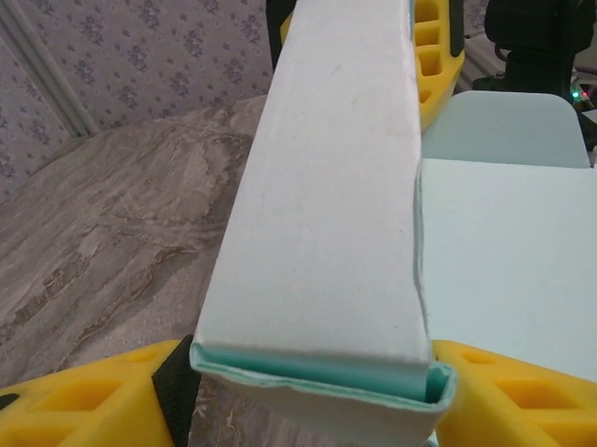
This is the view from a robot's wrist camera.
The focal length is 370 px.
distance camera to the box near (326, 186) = 7 cm
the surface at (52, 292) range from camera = 38 cm
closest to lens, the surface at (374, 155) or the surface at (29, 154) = the surface at (374, 155)
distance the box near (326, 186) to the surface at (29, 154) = 78 cm
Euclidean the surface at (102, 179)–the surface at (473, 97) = 54 cm
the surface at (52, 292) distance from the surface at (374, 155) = 42 cm
